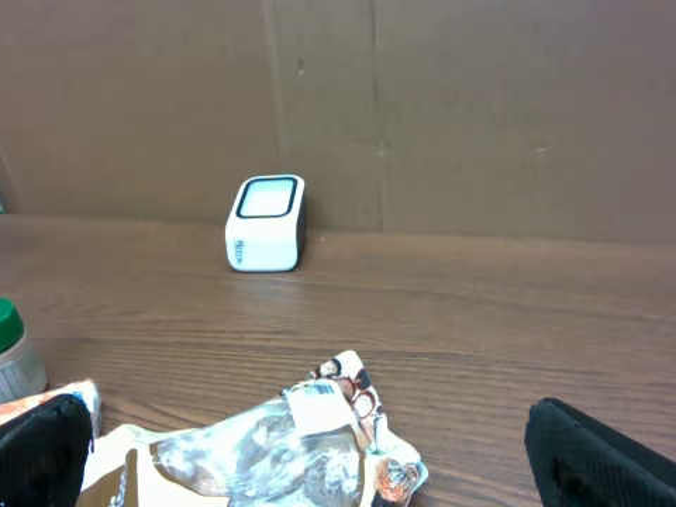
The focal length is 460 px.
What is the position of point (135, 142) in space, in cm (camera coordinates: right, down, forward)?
(-33.9, -18.5, 74.4)

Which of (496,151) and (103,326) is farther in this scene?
(496,151)

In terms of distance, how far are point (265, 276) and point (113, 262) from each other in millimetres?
242

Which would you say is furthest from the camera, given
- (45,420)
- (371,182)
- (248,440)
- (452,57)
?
(371,182)

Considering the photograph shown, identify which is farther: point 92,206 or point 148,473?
point 92,206

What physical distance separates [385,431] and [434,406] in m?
0.07

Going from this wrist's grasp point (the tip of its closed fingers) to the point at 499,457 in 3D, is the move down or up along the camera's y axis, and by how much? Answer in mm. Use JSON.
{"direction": "down", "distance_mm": 97}

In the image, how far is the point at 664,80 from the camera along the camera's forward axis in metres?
0.48

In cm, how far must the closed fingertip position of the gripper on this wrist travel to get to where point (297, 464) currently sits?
20.7

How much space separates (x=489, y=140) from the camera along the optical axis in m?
0.56

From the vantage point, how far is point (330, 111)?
1.990 ft

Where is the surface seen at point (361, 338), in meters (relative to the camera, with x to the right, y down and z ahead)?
(0.021, 0.079, 0.426)

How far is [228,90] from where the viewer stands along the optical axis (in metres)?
0.64

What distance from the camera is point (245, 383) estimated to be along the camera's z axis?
381 mm

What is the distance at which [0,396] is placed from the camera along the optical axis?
0.34m

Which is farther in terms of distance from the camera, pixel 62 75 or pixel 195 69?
pixel 62 75

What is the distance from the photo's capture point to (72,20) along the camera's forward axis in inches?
26.90

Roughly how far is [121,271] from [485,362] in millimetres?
472

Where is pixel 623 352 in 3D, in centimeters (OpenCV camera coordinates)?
(23.2, 8.1, 38.5)

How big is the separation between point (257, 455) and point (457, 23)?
485 millimetres

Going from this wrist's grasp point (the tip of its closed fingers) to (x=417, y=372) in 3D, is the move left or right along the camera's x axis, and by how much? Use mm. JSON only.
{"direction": "right", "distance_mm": 70}

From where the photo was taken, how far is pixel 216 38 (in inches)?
24.20

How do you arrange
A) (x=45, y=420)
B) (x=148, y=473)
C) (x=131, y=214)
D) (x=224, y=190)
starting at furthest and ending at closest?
(x=131, y=214) → (x=224, y=190) → (x=148, y=473) → (x=45, y=420)

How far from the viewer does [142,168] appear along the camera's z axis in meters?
0.76

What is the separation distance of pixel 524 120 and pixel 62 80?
726 mm

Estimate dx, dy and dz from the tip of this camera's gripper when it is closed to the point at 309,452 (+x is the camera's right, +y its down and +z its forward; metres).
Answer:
(-0.012, 0.089, 0.186)

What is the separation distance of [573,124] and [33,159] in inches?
36.47
